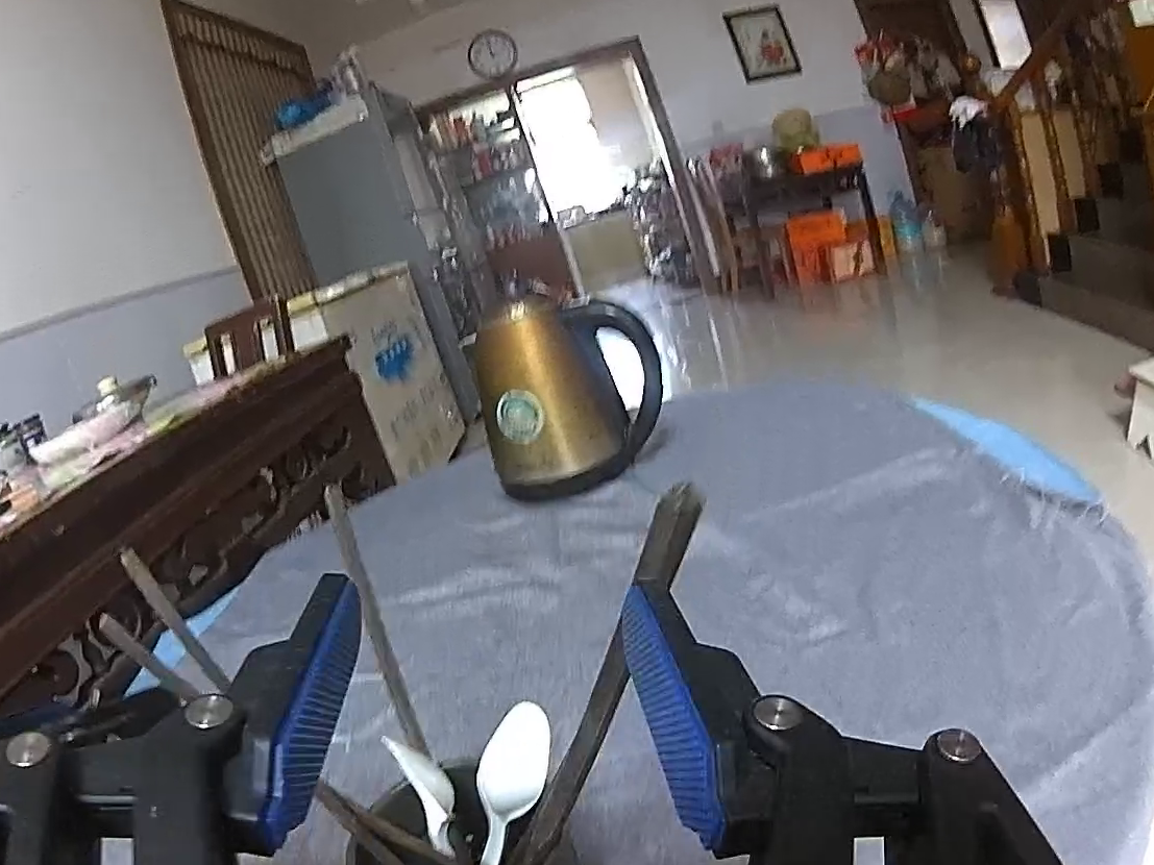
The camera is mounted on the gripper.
Is the brass kettle slimmer than 11 centimetres? (yes/no) -> No
The location of the spoon seen at (512, 773): how do I move the brass kettle seen at (558, 425) there, using the camera's left/right, up/down and forward/back? Measure in centimetres. Count left and down and forward as positive. -> (6.4, 11.2, -44.3)
